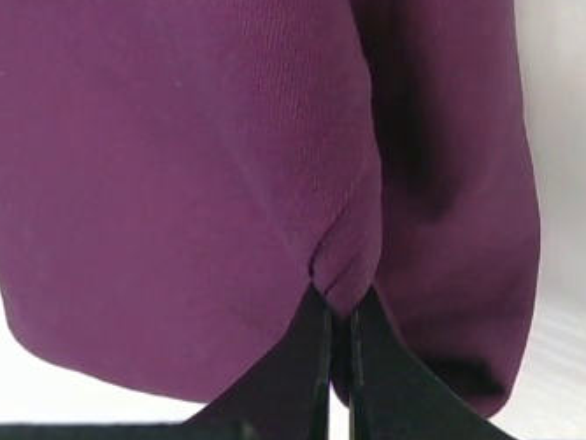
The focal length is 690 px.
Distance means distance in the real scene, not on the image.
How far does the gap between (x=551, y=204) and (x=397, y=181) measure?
4.6 centimetres

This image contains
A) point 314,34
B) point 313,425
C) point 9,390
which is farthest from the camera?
point 9,390

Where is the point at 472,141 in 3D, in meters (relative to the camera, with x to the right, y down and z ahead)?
(0.044, -0.020, 0.166)

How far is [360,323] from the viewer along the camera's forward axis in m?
0.118

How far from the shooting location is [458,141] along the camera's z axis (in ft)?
0.545

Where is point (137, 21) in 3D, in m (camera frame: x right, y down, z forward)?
(-0.043, -0.056, 0.195)

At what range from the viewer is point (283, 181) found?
5.37 inches

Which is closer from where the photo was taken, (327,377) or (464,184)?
(327,377)

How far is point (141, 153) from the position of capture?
0.215 metres

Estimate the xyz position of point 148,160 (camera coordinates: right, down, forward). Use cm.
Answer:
(-4.4, -1.8, 21.4)

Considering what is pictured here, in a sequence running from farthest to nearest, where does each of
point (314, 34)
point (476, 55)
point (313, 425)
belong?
1. point (476, 55)
2. point (314, 34)
3. point (313, 425)

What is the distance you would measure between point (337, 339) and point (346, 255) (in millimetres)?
22

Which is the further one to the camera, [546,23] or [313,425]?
[546,23]

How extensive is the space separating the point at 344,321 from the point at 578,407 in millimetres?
113

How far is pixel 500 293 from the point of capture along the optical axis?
0.604ft

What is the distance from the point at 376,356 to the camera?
4.01 inches

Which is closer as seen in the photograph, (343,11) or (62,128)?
(343,11)

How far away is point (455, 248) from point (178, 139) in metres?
0.087

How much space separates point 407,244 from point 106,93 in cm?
10.5

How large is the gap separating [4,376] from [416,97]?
0.917 ft

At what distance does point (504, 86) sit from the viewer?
0.167m

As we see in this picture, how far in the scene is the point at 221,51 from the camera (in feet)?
0.450

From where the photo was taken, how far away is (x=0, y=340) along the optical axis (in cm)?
34.8
